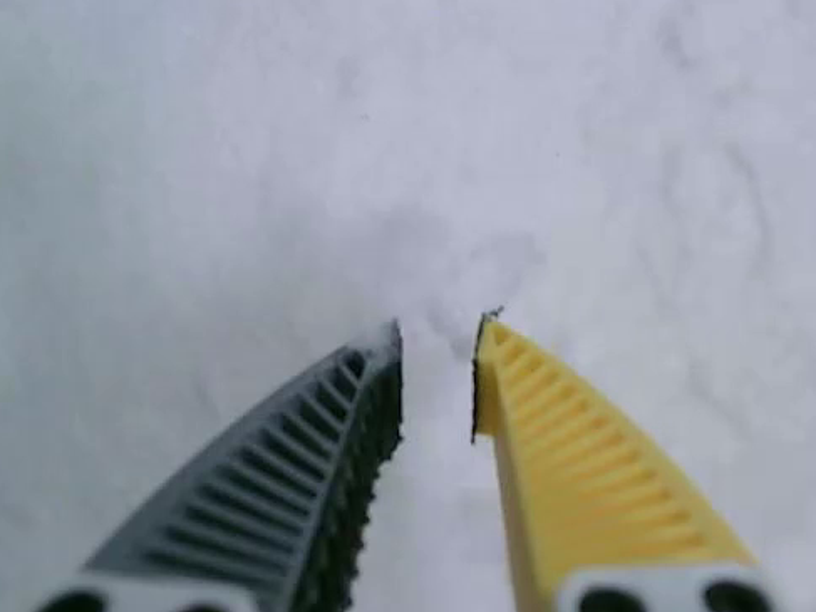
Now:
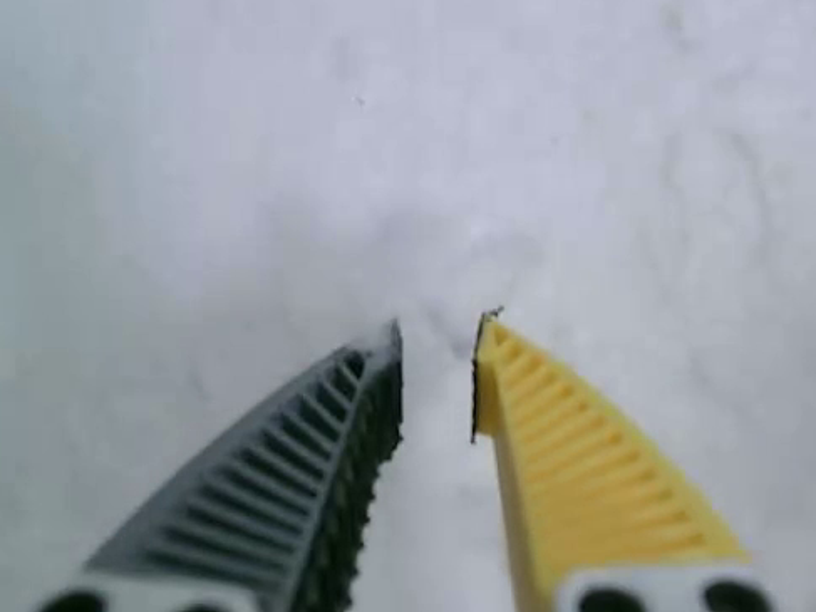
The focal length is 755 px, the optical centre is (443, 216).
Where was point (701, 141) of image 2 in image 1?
[700, 155]
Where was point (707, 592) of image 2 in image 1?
on the gripper
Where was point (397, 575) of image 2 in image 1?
[406, 575]
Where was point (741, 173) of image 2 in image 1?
[739, 186]
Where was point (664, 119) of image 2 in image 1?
[664, 134]
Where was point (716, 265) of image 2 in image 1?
[715, 275]
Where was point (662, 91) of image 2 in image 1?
[662, 107]
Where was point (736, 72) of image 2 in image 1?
[734, 89]
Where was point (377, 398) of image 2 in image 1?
on the gripper
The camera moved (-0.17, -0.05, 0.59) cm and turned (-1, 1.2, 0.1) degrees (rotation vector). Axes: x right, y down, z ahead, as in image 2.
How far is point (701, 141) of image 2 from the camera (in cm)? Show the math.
In image 1: (700, 155)
Lens distortion: small
Corrected for the turn = (700, 155) rotated by (1, -1.2, -0.1) degrees = (683, 142)
Disparity in x = 683 − 701 = -18 px
Pixels from centre = 683 − 443 = 240 px
Depth = (focal length × move right − pixels from centre × move ahead) / disparity = (755 × (-0.17) − 240 × 0.59) / (-18) = (-128.35 − 141.6) / (-18) = -269.95 / (-18) = 15.0 cm
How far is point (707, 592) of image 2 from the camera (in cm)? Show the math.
In image 1: it moves with the camera, so can't triangulate
Depth ≈ 7.9 cm
